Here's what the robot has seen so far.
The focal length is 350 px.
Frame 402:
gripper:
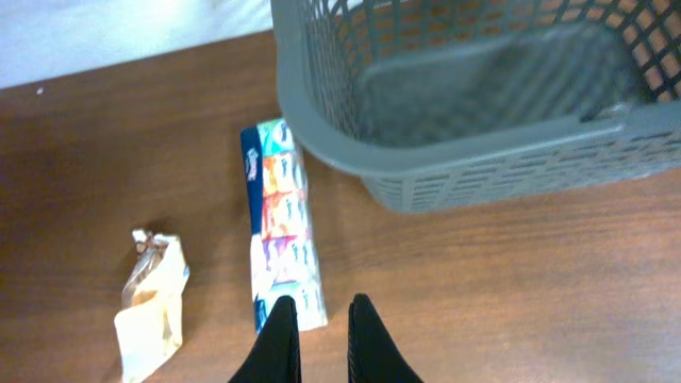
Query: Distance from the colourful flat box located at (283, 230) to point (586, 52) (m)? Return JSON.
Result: {"result_m": 0.47}
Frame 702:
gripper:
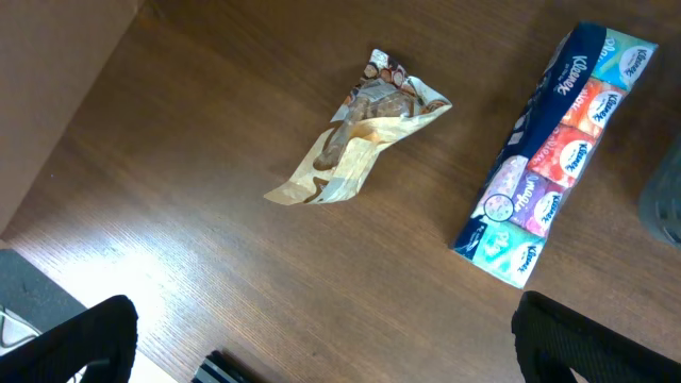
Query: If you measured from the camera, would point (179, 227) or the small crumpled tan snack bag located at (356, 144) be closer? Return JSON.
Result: {"result": "small crumpled tan snack bag located at (356, 144)"}
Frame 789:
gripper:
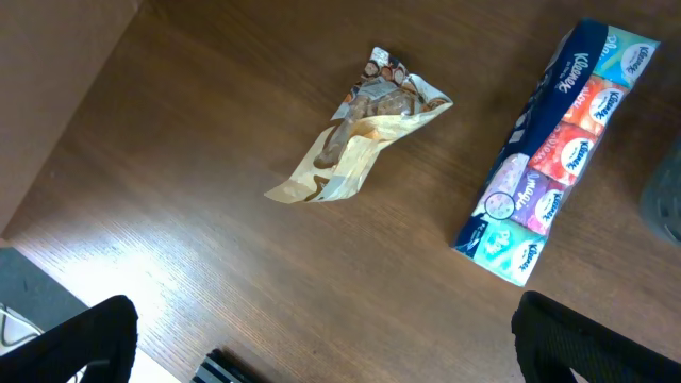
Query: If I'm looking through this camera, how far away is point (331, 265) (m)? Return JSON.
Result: {"result_m": 0.41}
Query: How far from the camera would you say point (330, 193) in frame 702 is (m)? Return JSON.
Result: {"result_m": 0.35}
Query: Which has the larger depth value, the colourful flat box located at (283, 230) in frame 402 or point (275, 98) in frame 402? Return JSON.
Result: {"result": "point (275, 98) in frame 402"}
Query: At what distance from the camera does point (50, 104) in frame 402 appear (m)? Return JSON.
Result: {"result_m": 0.61}
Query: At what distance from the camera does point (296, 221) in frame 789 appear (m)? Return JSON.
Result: {"result_m": 0.42}
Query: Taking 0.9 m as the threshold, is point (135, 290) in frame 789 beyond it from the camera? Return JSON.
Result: {"result": false}
